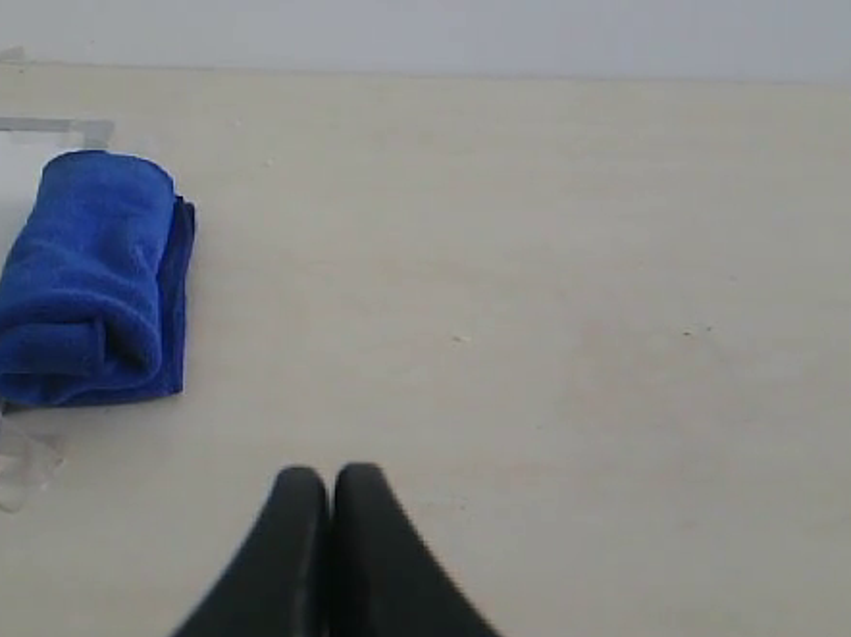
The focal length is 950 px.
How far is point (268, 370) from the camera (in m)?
0.409
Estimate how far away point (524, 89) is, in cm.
65.4
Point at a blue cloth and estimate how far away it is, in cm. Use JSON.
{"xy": [81, 328], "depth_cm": 36.5}
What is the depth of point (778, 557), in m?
0.335
